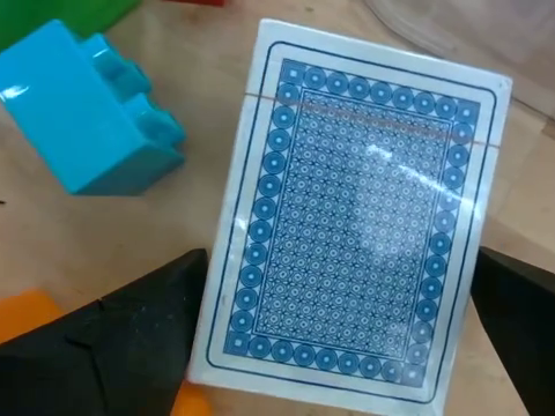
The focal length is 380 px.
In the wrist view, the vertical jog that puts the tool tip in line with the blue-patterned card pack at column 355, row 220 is 2.1 cm up.
